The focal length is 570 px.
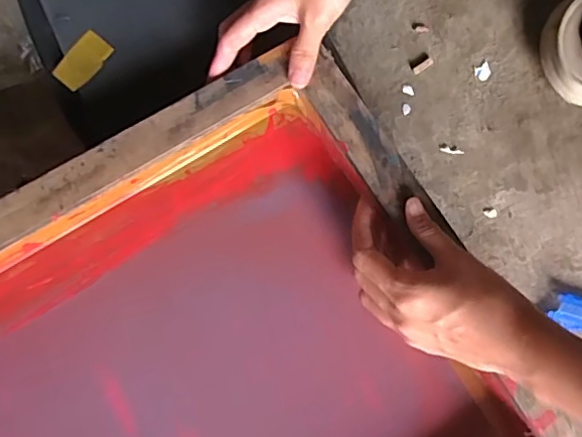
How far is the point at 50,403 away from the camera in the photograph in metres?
0.416

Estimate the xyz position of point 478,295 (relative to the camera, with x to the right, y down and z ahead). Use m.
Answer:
(0.111, 0.045, 0.334)

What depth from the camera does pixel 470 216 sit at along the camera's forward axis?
1.616 ft

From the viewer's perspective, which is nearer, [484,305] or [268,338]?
[484,305]

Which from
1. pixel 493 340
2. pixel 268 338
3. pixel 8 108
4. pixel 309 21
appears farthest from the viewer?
pixel 8 108

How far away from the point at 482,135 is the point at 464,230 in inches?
3.45

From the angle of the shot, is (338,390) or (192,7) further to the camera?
(192,7)

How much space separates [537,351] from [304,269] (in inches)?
6.76

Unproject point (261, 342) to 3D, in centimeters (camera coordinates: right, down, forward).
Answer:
(-1.8, 8.3, 41.3)

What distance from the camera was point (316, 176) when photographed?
1.417 feet

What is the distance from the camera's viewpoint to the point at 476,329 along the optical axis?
32.8cm

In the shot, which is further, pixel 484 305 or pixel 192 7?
pixel 192 7

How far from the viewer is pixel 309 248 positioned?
0.426 m

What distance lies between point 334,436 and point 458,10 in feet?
1.232

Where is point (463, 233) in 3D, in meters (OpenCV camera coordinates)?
(0.151, 0.012, 0.492)

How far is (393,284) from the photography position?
0.347m

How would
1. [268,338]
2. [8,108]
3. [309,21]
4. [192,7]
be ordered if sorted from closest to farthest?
1. [309,21]
2. [268,338]
3. [192,7]
4. [8,108]

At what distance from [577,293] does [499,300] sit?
184mm

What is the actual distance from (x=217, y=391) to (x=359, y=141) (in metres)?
0.193

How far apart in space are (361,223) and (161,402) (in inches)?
6.99

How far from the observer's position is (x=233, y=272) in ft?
1.394

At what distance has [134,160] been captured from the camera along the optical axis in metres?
0.398

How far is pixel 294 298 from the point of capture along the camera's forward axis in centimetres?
41.8
